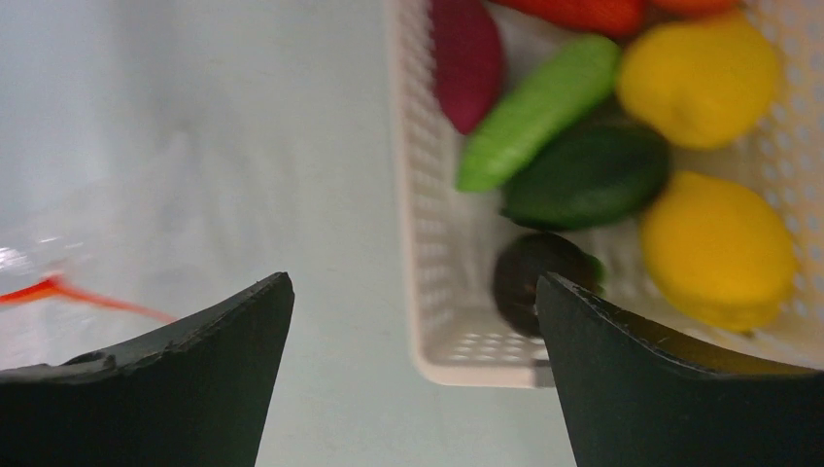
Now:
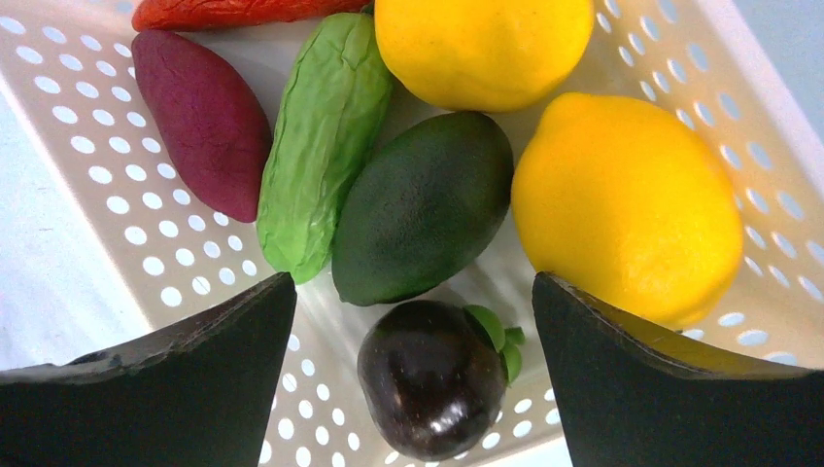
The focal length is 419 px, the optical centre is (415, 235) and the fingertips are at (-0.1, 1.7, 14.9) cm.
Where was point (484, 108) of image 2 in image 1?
[668, 135]
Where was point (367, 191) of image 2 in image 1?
[568, 151]
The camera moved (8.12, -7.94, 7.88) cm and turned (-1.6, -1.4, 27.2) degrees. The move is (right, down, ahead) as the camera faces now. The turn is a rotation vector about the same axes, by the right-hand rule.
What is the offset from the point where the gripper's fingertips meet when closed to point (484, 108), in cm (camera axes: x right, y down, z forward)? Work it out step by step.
Same point in image 1: (668, 135)
Lens distortion: small
Corrected for the turn = (668, 135) rotated by (1.6, 1.4, -27.2) degrees = (606, 12)
Shift in x = 606 - 484 = 122 px
Pixels from centre = 606 - 415 = 191 px
Depth = (focal length * move right - pixels from centre * move ahead) / shift = (419 * 8.12 - 191 * 7.88) / 122 = (3402.28 - 1505.08) / 122 = 1897.2 / 122 = 15.6 cm
Right of the camera = (x - centre x) * depth / focal length = (484 - 415) * 15.6 / 419 = 2.6 cm
Down from the camera = (y - centre y) * depth / focal length = (108 - 235) * 15.6 / 419 = -4.7 cm
Offset = (right, down, depth) - fingertips = (2.6, -4.7, 15.6) - (-0.1, 1.7, 14.9) = (2.7, -6.4, 0.7) cm
Between the fingers? no
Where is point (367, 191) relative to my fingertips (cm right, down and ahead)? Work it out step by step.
Same point in image 1: (568, 151)
Lens distortion: small
Corrected for the turn = (568, 151) rotated by (1.6, 1.4, -27.2) degrees = (521, 74)
Shift in x = 521 - 367 = 154 px
Pixels from centre = 521 - 415 = 106 px
Depth = (focal length * move right - pixels from centre * move ahead) / shift = (419 * 8.12 - 106 * 7.88) / 154 = (3402.28 - 835.28) / 154 = 2567 / 154 = 16.7 cm
Right of the camera = (x - centre x) * depth / focal length = (367 - 415) * 16.7 / 419 = -1.9 cm
Down from the camera = (y - centre y) * depth / focal length = (191 - 235) * 16.7 / 419 = -1.8 cm
Offset = (right, down, depth) - fingertips = (-1.9, -1.8, 16.7) - (-0.1, 1.7, 14.9) = (-1.8, -3.5, 1.8) cm
Between the fingers? no
